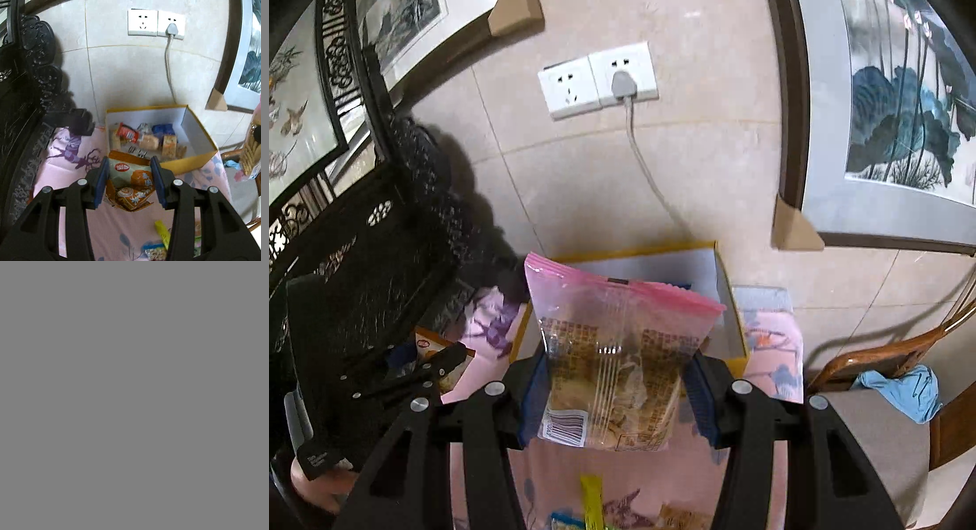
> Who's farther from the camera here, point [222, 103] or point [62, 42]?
Point [222, 103], it's more distant.
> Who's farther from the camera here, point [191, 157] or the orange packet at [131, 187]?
Point [191, 157], it's more distant.
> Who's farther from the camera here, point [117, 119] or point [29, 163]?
Point [117, 119], it's more distant.
